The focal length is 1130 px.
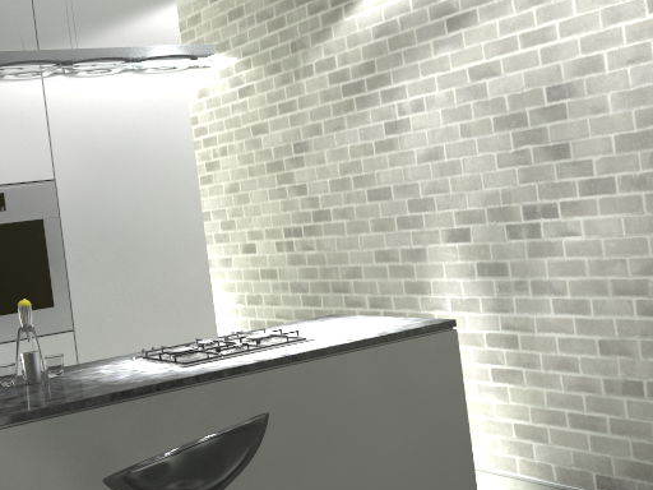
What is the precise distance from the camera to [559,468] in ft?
17.3

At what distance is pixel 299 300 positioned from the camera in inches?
287

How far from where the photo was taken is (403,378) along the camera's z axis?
3.99m

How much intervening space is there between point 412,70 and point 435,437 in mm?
2425

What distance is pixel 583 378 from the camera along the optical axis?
5.04 metres

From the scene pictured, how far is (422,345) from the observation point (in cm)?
403

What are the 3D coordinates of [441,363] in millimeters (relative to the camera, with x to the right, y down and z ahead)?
(415, 423, 4066)

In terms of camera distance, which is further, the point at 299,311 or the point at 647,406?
the point at 299,311

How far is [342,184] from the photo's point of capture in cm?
665

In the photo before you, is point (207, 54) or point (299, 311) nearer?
point (207, 54)

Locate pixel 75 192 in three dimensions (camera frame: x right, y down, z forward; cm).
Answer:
(-116, -25, 539)

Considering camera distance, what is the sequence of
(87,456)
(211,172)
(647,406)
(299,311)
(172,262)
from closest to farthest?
(87,456) → (647,406) → (172,262) → (299,311) → (211,172)

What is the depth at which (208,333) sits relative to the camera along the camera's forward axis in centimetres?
569

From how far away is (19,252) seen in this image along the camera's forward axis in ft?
17.2

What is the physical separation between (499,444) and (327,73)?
94.1 inches

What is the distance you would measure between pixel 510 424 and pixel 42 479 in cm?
278

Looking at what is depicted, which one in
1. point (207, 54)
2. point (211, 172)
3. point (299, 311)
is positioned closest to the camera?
point (207, 54)

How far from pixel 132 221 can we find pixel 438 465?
217cm

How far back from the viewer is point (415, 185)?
19.7 ft

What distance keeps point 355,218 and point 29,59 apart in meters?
2.85

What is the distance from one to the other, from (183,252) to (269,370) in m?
2.01

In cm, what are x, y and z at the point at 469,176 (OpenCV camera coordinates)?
(71, -34, 557)
